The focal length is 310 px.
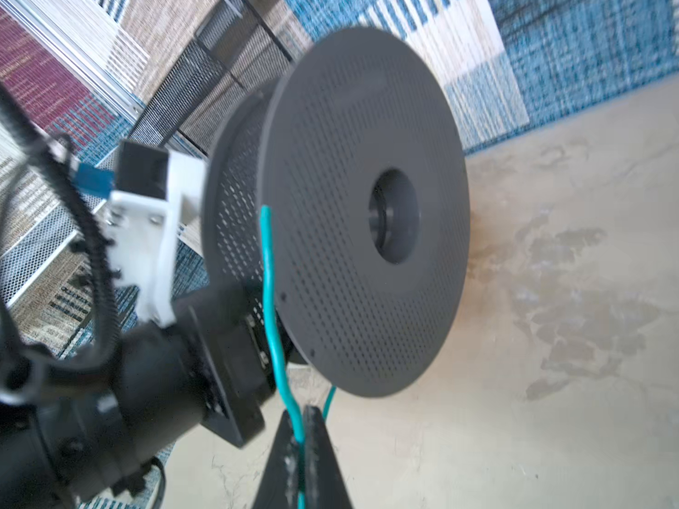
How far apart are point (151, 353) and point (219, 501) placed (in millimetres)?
406

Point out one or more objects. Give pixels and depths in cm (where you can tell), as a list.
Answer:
- grey perforated spool (365, 210): 18.0 cm
- teal-green cable (270, 287)

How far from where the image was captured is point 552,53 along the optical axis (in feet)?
1.416

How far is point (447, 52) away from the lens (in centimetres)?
45.7

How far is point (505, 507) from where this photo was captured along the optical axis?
0.839ft

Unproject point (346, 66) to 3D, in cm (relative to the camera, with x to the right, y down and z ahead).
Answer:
(0.3, -9.2, 16.3)

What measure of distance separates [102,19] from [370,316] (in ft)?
2.321

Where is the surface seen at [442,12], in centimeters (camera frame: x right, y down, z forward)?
(13.1, -29.6, 42.4)

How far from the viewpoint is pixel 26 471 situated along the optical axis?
3.63 inches

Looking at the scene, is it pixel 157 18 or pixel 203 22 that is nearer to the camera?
pixel 203 22

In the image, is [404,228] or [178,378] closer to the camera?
[178,378]

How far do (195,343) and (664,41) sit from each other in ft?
1.878

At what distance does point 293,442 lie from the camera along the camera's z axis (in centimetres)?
7.8

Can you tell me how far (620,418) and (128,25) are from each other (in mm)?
804

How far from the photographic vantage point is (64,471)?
0.327ft

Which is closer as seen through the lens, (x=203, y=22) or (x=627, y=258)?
(x=627, y=258)

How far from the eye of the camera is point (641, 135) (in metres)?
0.372

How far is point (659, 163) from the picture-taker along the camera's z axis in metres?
0.345
